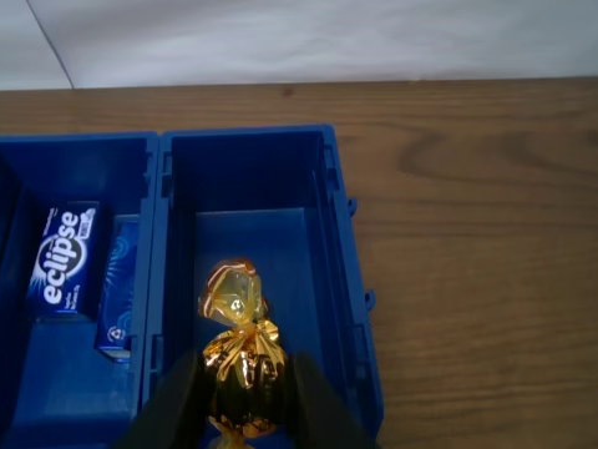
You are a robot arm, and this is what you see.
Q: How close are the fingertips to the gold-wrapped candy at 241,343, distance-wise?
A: approximately 0.3 inches
